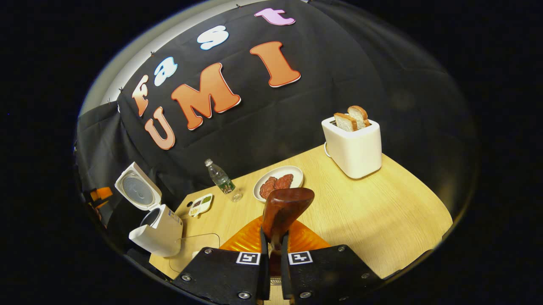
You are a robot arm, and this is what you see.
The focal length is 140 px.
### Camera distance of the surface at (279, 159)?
About 724 mm.

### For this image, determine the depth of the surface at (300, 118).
Approximately 617 mm.

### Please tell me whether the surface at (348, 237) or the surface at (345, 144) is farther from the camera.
Looks like the surface at (345, 144).

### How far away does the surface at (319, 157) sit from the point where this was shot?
About 553 mm from the camera.

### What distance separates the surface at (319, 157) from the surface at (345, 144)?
Estimated: 255 mm.

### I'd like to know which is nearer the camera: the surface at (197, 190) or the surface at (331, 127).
The surface at (331, 127) is closer to the camera.

